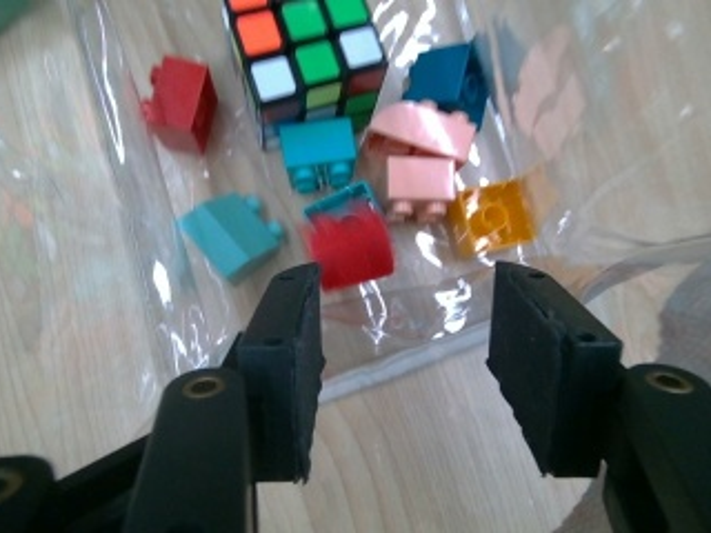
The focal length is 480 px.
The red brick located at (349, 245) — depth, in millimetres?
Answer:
203 mm.
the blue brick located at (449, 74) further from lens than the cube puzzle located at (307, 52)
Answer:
Yes.
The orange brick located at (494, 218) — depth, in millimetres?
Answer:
232 mm.
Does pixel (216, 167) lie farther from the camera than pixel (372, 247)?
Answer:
Yes.
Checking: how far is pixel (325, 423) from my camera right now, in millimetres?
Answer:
227 mm.
